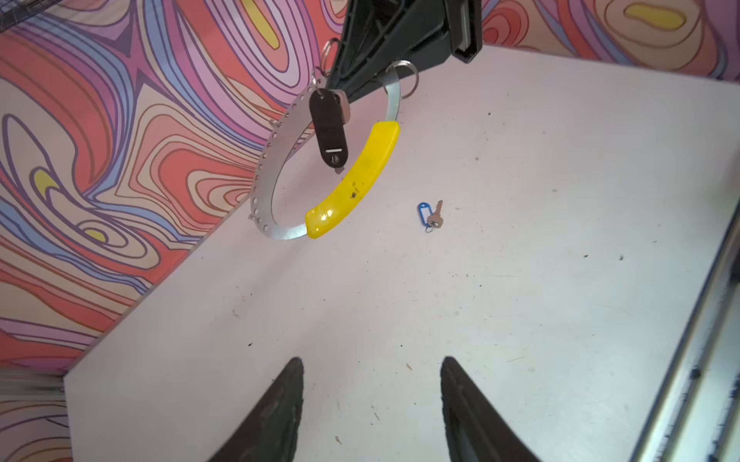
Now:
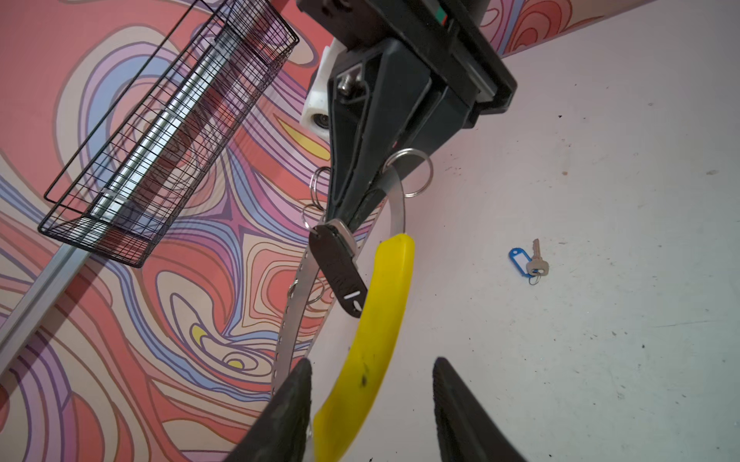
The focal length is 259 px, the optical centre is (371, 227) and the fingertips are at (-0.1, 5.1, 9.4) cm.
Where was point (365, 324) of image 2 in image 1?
[357, 167]
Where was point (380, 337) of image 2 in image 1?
[371, 175]
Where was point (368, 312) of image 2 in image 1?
[360, 160]
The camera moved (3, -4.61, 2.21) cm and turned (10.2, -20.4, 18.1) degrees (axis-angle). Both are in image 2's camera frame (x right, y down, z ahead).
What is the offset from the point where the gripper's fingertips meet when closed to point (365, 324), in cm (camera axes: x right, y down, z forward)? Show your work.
In image 1: (357, 167)
Lens distortion: small, but non-square pixels can throw off triangulation
Estimated depth ≈ 8.9 cm
Right of the camera ≈ -0.2 cm
Down from the camera ≈ 3.1 cm
Offset = (right, down, depth) - fingertips = (-0.2, 3.1, 8.9) - (-0.1, 5.1, 9.4) = (-0.1, -2.0, -0.5) cm
Would closing now pinch that exact spot? no
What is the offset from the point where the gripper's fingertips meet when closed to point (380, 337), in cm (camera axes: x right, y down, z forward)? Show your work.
In image 1: (371, 175)
Lens distortion: small, but non-square pixels can throw off triangulation
Estimated depth ≈ 8.3 cm
Right of the camera ≈ 0.3 cm
Down from the camera ≈ 3.3 cm
Offset = (right, down, depth) - fingertips = (0.3, 3.3, 8.3) - (-0.1, 5.1, 9.4) = (0.4, -1.8, -1.1) cm
Would closing now pinch that exact spot? no
